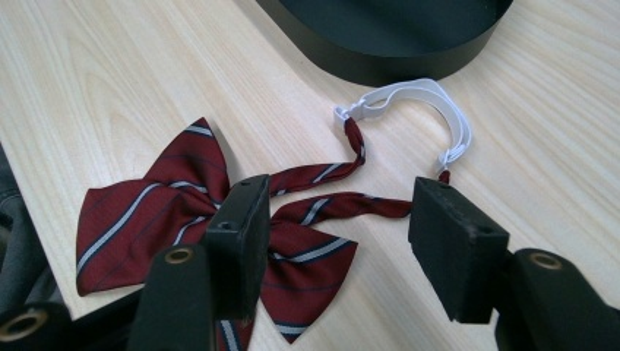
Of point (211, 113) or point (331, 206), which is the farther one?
point (211, 113)

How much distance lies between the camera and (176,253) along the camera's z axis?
6.8 centimetres

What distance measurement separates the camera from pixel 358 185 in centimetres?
18.3

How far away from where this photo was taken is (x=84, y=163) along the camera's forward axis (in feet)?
0.652

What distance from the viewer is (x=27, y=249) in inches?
10.62

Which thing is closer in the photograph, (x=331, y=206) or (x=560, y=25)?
(x=331, y=206)

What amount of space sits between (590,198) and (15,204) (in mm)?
428

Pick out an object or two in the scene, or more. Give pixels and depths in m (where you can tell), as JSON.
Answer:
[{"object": "black oval metal tray", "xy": [410, 54]}, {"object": "curved white plastic neck clasp", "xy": [435, 91], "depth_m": 0.194}, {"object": "bow", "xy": [182, 212], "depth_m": 0.173}]

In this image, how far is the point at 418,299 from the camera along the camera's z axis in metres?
0.161

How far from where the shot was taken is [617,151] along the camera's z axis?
0.597 ft

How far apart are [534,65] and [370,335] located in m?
0.197

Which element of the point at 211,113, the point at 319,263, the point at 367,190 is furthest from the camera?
the point at 211,113

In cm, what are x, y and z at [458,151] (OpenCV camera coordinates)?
(8.1, -1.3, 17.3)

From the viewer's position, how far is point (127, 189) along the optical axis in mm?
180

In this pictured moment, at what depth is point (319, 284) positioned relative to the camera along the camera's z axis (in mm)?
158

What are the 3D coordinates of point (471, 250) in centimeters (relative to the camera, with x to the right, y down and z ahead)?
(3.5, 1.7, 6.9)

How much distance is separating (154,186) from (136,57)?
110mm

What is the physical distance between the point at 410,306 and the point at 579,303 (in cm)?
11.4
